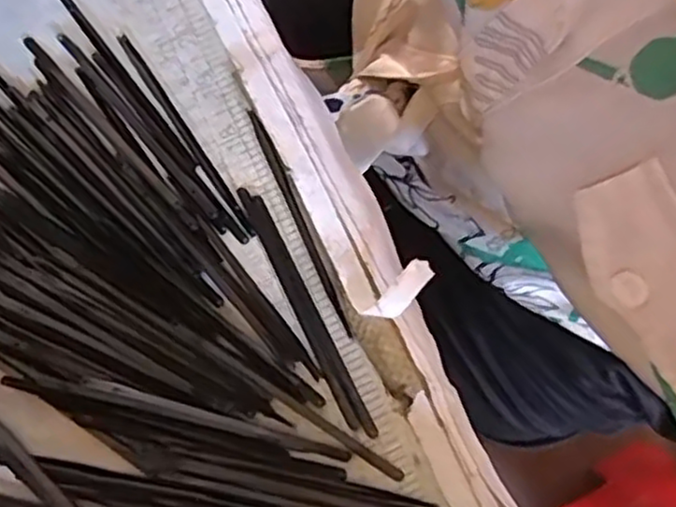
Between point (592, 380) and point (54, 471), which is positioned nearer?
point (54, 471)

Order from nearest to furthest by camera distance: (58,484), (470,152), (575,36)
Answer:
(575,36), (58,484), (470,152)

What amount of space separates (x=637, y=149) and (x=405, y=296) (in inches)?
3.48

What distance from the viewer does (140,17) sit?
0.958ft

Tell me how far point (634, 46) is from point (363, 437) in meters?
0.16

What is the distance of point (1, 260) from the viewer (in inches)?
10.42

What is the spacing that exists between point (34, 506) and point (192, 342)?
8.1 centimetres

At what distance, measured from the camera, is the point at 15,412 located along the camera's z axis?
26.0 centimetres

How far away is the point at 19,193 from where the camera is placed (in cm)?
27.0

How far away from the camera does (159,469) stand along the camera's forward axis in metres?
0.26

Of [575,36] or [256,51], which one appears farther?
[256,51]

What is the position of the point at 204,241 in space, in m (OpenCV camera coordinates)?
(-0.051, -0.004, 0.269)

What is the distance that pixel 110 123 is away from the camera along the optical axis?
27.9cm

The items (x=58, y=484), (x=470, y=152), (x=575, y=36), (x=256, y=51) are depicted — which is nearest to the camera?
(x=575, y=36)

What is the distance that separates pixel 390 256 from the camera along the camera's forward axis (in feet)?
0.88

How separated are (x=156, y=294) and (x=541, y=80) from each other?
0.514 feet

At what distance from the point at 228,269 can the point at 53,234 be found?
0.07 meters

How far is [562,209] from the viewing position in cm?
25.9

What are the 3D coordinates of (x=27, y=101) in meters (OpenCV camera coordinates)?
(-0.123, -0.060, 0.281)

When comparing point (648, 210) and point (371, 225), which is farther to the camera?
point (371, 225)

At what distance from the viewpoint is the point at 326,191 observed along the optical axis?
27.2 cm

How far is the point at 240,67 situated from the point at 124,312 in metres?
0.11

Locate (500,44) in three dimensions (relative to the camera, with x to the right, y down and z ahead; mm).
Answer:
(59, -76, 261)
